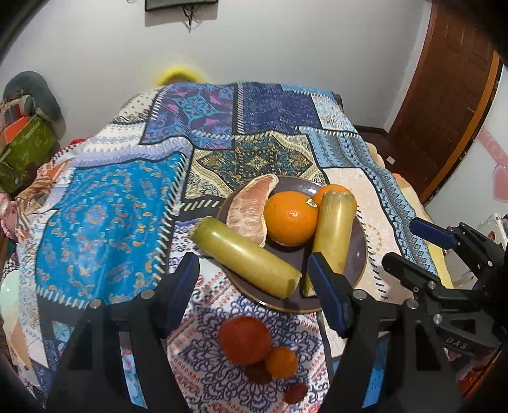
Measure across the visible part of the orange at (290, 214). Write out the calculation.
Physical size ~ 6.3 cm
Opposite edges: (286, 247), (293, 191)
Size in pixels = sqrt((293 - 286)**2 + (247 - 191)**2) = 56 px
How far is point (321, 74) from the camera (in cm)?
116.4
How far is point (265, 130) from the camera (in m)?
0.391
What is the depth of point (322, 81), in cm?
121.8
